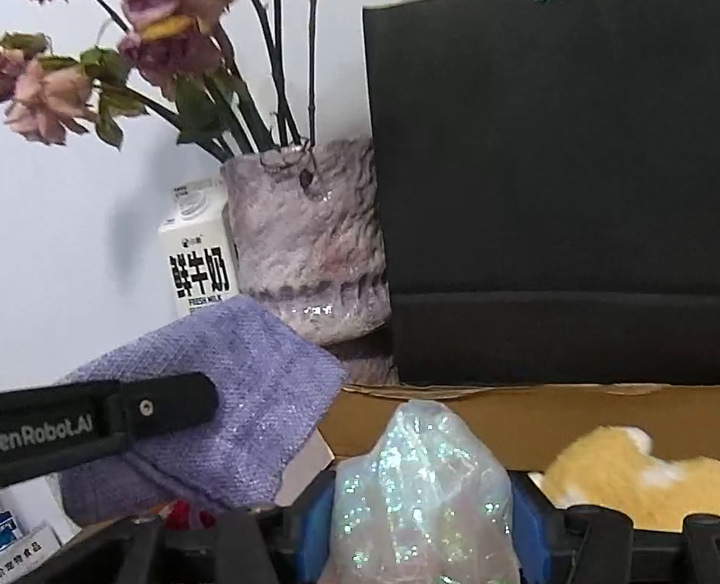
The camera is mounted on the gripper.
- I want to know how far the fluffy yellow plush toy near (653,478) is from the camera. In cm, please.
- 18.6 cm
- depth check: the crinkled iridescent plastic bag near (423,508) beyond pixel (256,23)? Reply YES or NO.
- NO
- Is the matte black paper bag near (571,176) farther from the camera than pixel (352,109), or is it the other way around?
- pixel (352,109)
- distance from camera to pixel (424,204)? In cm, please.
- 35.4 cm
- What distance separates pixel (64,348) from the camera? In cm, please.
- 83.4 cm
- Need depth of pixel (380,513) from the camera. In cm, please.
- 11.1 cm
